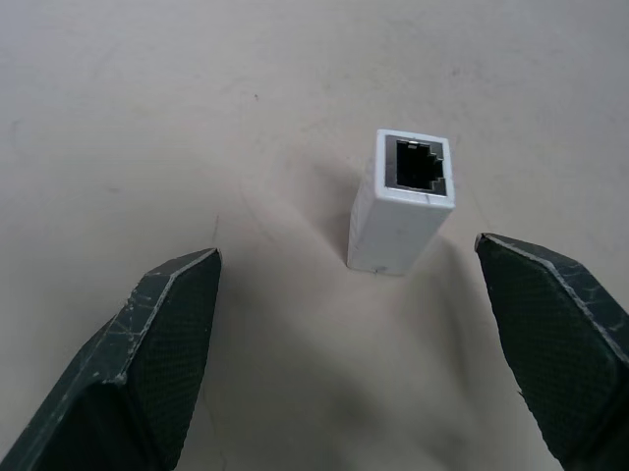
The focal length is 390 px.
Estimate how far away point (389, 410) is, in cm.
8.8
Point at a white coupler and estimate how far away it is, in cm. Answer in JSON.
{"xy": [403, 201], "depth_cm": 8.1}
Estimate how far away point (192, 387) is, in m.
0.074
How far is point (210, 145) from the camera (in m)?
0.122
